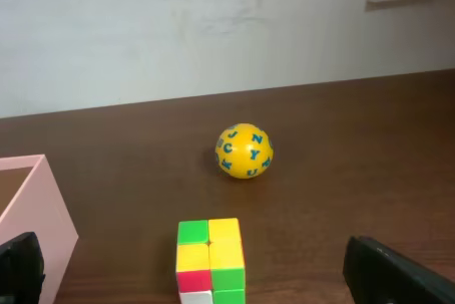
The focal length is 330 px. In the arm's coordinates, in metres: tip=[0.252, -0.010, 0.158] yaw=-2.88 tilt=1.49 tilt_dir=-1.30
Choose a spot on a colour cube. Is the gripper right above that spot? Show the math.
Colour cube: at (210, 261)
Going straight down, the gripper lands: below the image
Gap right in the image ≈ -0.003 m
Gap up in the image ≈ 0.093 m
Image right, in the arm's axes = (cos(yaw), sin(yaw)) = (cos(-2.88), sin(-2.88)) = (-0.966, -0.259)
Image up, in the arm's axes = (-sin(yaw), cos(yaw)) = (0.259, -0.966)
Move = gap right × image right + gap up × image up = -0.003 × (-0.966, -0.259) + 0.093 × (0.259, -0.966) = (0.027, -0.089) m
New position = tip + move = (0.252, -0.010) + (0.027, -0.089) = (0.279, -0.099) m
Distance to move = √(0.027² + (-0.089)²) = 0.093 m
Lined up (within 0.02 m)? 0.093 ≥ 0.02, so no
